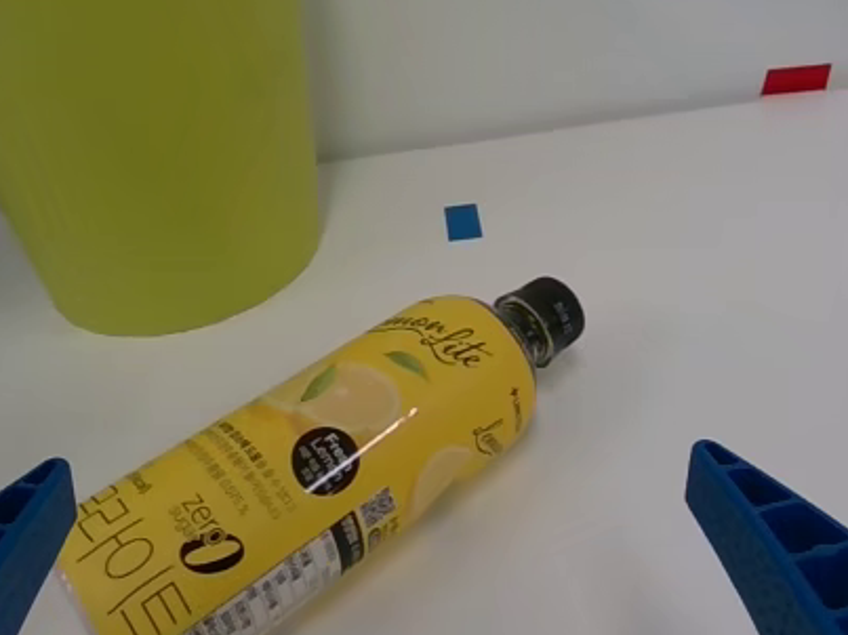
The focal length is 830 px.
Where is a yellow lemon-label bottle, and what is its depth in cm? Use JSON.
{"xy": [173, 572], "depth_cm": 22.4}
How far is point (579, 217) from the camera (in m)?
0.46
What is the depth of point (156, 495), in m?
0.24
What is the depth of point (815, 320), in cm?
36.2
